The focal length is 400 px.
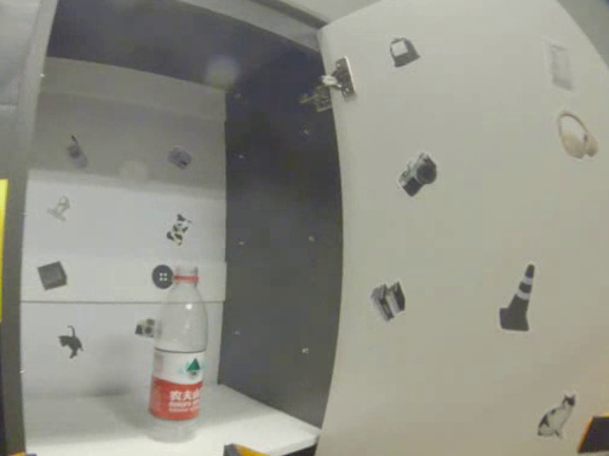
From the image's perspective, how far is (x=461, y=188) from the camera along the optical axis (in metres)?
0.380

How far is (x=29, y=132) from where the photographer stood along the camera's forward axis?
21.2 centimetres

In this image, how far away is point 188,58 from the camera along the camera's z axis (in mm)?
571

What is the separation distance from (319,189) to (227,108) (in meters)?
0.320

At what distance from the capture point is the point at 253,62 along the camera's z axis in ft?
1.949

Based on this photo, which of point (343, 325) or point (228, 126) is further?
point (228, 126)

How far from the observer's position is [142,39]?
1.611 ft

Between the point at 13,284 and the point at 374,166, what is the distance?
0.404 metres

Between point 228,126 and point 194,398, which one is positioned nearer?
point 194,398

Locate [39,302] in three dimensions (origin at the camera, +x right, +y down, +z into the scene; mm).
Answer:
(-369, 121, 442)

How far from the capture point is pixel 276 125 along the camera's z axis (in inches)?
24.11

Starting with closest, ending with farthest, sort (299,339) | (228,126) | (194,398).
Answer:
(194,398), (299,339), (228,126)

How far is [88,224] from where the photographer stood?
0.515 m

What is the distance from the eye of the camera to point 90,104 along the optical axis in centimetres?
54.4

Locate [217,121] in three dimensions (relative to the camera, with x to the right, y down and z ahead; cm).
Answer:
(-15.6, -23.7, 72.2)

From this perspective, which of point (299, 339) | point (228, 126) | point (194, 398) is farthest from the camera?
point (228, 126)

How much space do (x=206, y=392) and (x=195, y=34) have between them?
644 mm

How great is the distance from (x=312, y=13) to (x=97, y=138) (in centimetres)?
42.6

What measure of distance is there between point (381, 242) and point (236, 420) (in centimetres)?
32.9

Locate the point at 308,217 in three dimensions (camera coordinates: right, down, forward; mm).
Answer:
(6, -17, 551)

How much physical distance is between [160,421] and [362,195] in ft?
1.283

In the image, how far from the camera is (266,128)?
2.070 feet
